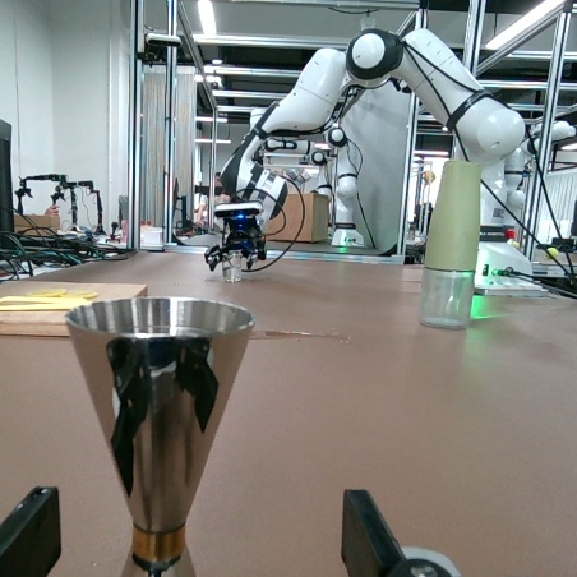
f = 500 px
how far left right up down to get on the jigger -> Lining up the fingers on the jigger means moving them 0.6 centimeters to the left and 5.7 centimeters up.
